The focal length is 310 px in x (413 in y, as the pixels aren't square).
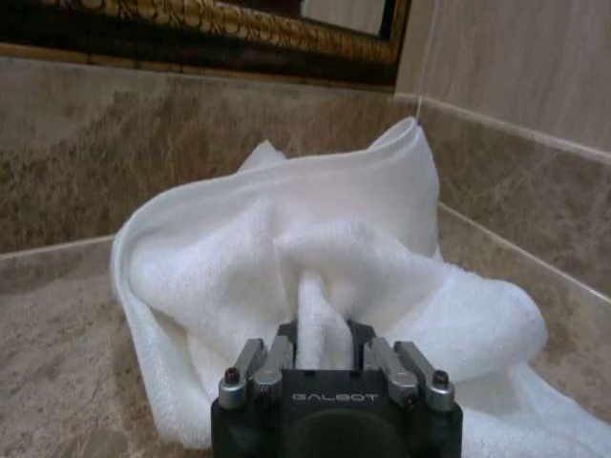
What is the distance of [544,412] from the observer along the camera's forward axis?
200 mm

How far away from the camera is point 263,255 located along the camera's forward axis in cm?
18.2

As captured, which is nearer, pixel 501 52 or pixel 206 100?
pixel 206 100

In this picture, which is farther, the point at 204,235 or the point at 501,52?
the point at 501,52

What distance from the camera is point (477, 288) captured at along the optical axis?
19.4cm

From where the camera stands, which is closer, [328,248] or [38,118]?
[328,248]

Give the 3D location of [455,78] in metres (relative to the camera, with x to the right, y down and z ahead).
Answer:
(0.219, -0.173, 0.467)

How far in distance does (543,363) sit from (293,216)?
0.231m

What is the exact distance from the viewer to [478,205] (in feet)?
1.450

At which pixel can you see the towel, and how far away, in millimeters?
(316,258), 186 millimeters

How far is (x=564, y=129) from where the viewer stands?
0.376 m

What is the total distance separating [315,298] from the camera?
7.00 inches

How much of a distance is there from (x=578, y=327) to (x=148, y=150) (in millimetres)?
437

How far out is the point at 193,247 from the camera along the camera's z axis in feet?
0.614

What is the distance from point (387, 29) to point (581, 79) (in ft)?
0.756

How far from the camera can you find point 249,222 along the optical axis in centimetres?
19.0

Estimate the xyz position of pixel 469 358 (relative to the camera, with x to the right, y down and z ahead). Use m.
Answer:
(0.089, 0.053, 0.173)

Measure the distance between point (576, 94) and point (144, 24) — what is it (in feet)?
1.521
